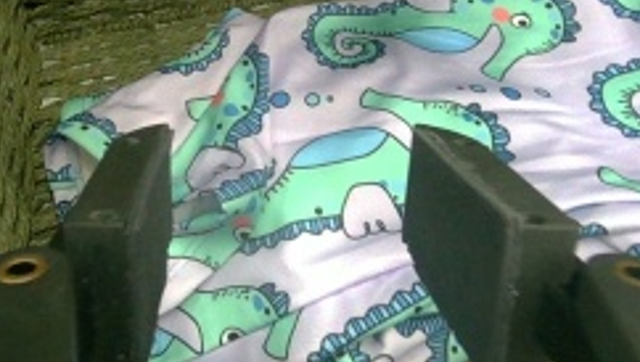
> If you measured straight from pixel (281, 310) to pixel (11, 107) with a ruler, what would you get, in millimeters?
142 millimeters
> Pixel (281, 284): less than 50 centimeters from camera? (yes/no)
yes
